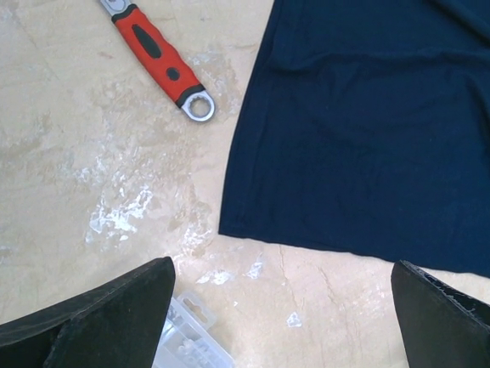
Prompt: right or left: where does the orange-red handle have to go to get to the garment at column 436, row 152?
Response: right

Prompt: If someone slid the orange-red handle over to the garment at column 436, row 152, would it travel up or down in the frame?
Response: down

